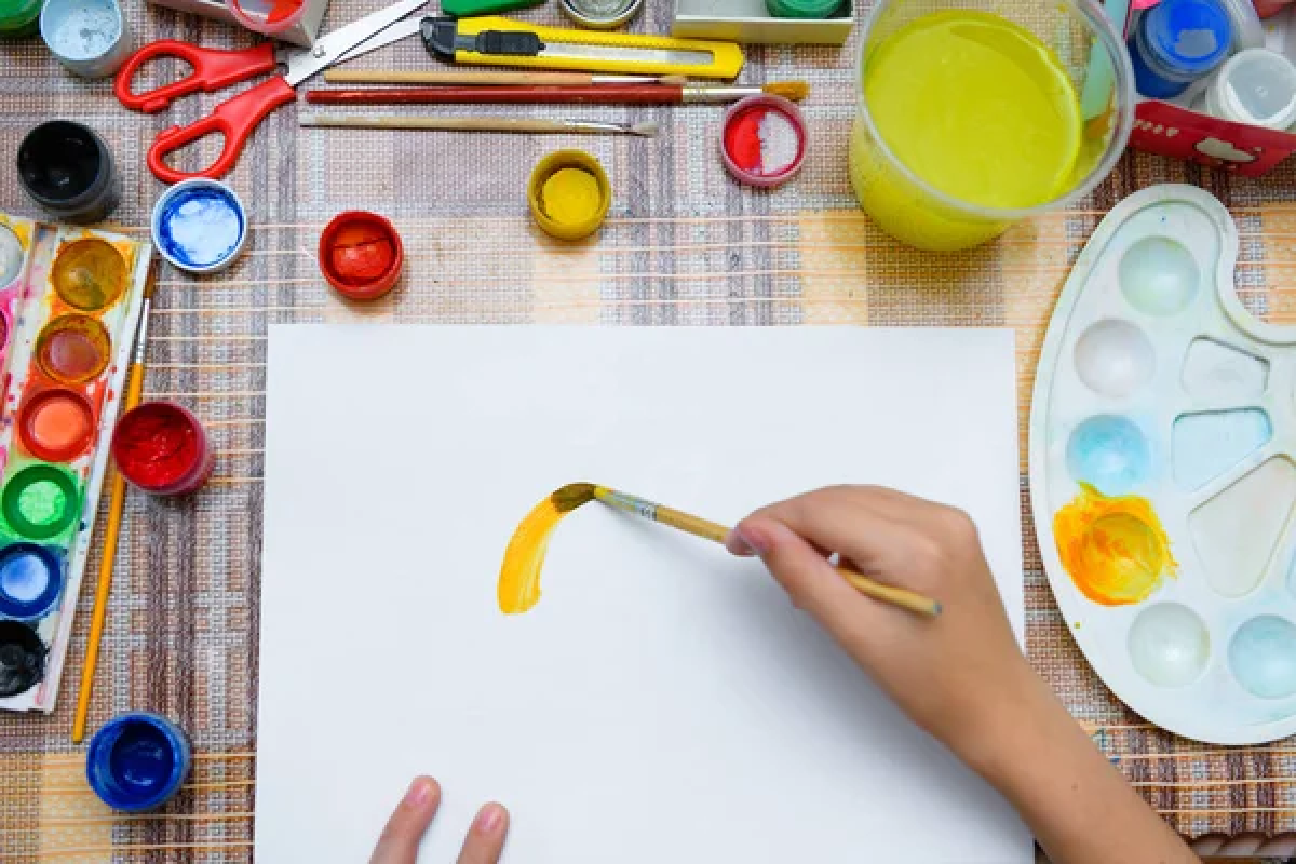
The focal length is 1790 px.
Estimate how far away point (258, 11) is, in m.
0.693
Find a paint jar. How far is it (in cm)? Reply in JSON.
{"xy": [139, 761], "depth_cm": 66.5}
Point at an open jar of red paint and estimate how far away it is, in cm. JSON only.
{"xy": [163, 450], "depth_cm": 67.5}
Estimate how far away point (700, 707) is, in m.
0.668
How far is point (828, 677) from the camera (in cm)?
67.2
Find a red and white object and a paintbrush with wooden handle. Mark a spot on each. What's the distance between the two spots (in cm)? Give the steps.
Red and white object: pixel (763, 141), depth: about 69.9 cm
Paintbrush with wooden handle: pixel (722, 532), depth: about 64.9 cm
Difference in the image plane: about 15.1 cm
Depth difference = 69.9 - 64.9 = 5.0 cm
Total distance = sqrt(difference in the image plane^2 + depth difference^2) = sqrt(15.1^2 + 5.0^2) = 15.9 cm
